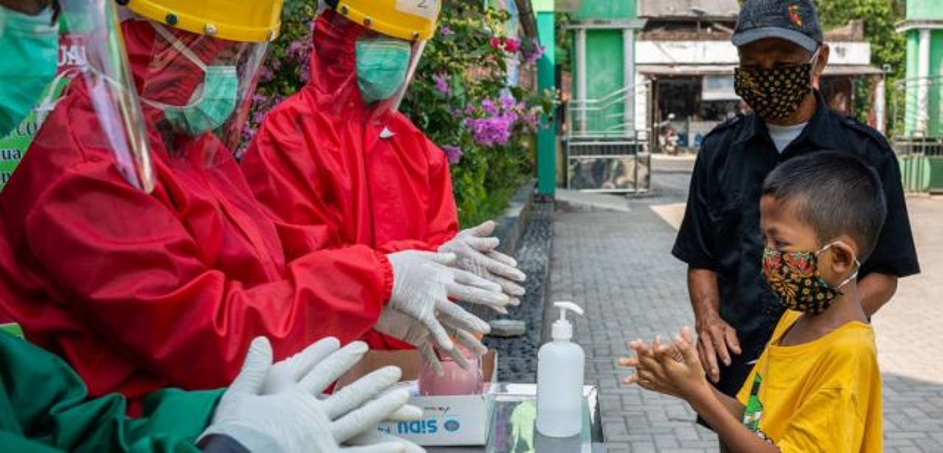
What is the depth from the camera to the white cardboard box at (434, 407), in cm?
197.9
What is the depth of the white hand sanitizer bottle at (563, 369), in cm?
206.4
